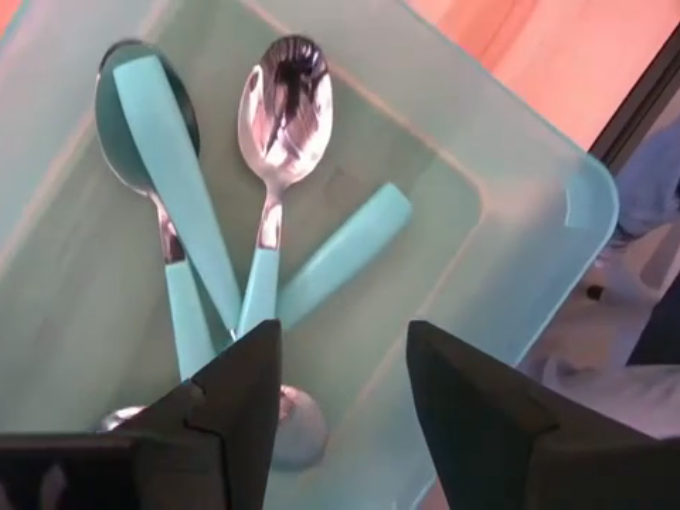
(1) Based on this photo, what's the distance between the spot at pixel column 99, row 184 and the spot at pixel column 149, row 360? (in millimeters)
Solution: 79 mm
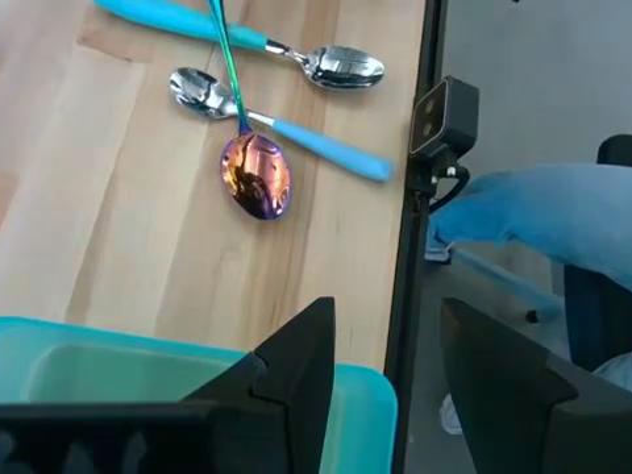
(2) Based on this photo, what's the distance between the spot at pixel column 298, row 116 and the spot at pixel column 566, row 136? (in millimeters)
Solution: 1400 mm
